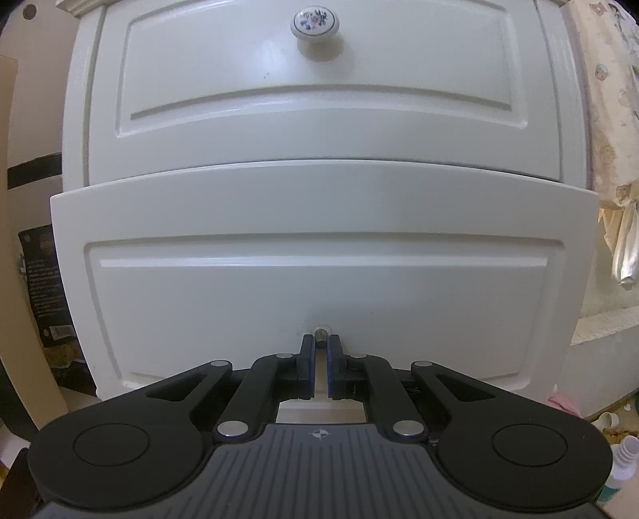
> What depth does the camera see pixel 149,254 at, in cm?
~14.2 cm.
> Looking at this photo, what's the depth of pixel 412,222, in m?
~0.134 m.
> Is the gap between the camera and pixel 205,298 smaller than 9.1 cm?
No.
